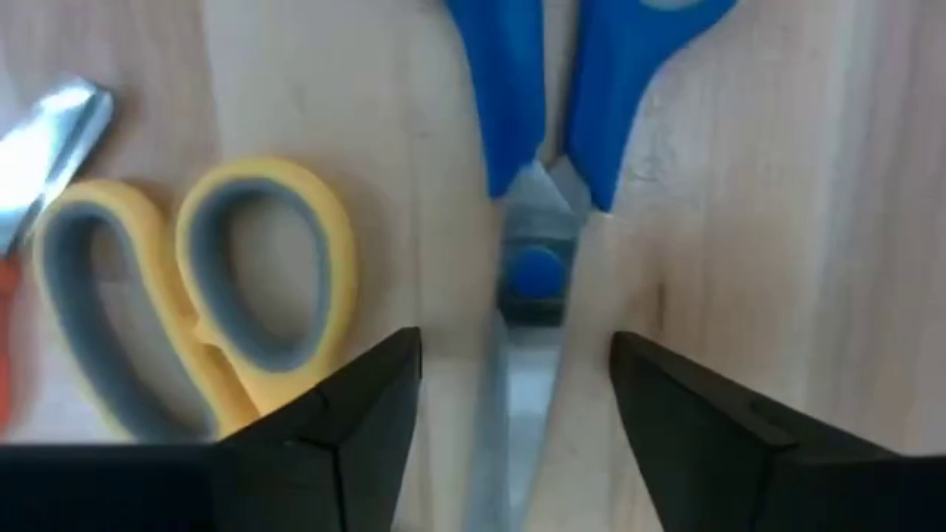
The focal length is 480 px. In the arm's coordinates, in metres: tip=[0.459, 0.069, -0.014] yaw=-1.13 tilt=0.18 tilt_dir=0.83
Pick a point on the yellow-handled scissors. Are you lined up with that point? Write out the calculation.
Yellow-handled scissors: pixel (247, 382)
Where the gripper would land: (519, 349)
Error right in the picture ≈ -0.059 m
Error up in the picture ≈ -0.005 m
Picture right, in the arm's axes = (cos(yaw), sin(yaw)) = (cos(-1.13), sin(-1.13)) = (0.427, -0.904)
Picture up, in the arm's axes = (-sin(yaw), cos(yaw)) = (0.904, 0.427)
Move = error right · picture right + error up · picture up = -0.059 · (0.427, -0.904) + (-0.005) · (0.904, 0.427) = (-0.030, 0.051) m
Goal = tip + move = (0.459, 0.069) + (-0.030, 0.051) = (0.429, 0.120) m
Length of the move = √((-0.030)² + 0.051²) = 0.059 m
Lined up (within 0.02 m)? 0.059 ≥ 0.02, so no
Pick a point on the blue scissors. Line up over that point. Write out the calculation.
Blue scissors: pixel (631, 30)
Where the gripper would land: (519, 349)
Error right in the picture ≈ 0.019 m
Error up in the picture ≈ 0.064 m
Picture right, in the arm's axes = (cos(yaw), sin(yaw)) = (cos(-1.13), sin(-1.13)) = (0.427, -0.904)
Picture up, in the arm's axes = (-sin(yaw), cos(yaw)) = (0.904, 0.427)
Move = error right · picture right + error up · picture up = 0.019 · (0.427, -0.904) + 0.064 · (0.904, 0.427) = (0.066, 0.010) m
Goal = tip + move = (0.459, 0.069) + (0.066, 0.010) = (0.525, 0.079) m
Length of the move = √(0.066² + 0.010²) = 0.067 m
Lined up to begin with (within 0.02 m)? 0.067 ≥ 0.02, so no
